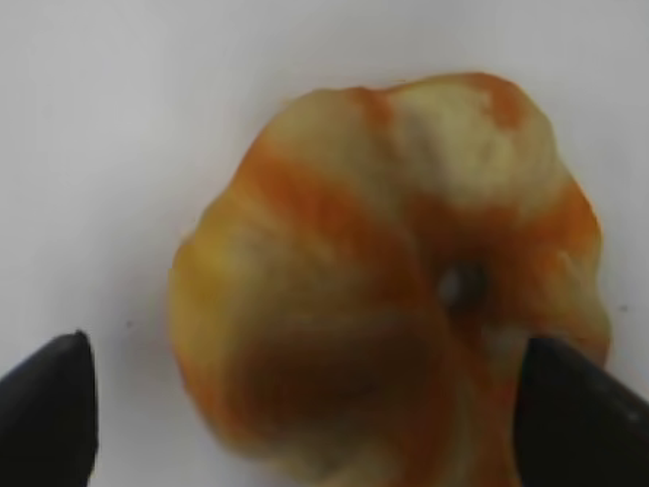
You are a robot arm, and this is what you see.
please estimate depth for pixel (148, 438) 179mm.
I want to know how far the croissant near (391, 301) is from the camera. 137mm.
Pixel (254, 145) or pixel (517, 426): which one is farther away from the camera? Pixel (254, 145).
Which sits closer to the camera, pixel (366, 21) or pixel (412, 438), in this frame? Pixel (412, 438).
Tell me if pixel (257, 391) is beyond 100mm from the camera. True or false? True.
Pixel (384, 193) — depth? 141mm.
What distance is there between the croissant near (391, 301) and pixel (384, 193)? 21mm.
